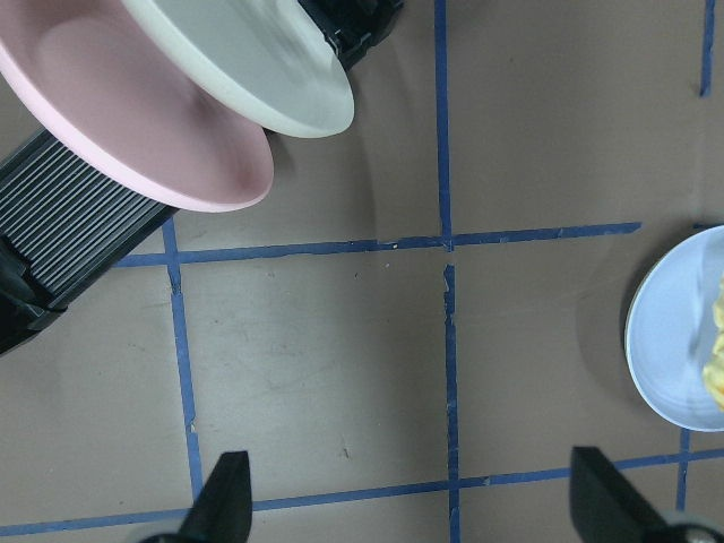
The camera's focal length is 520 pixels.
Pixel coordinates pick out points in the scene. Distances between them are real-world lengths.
The Euclidean distance from the point at [556, 277] to the point at [544, 304] measures 0.027 metres.
The camera is separated from the point at [361, 294] by 0.469 metres.
The point at [544, 304] lies at roughly 0.490 metres from the camera.
The camera is separated from the point at [184, 391] by 0.466 metres.
The range from the camera to the point at [587, 310] is 0.496 metres.
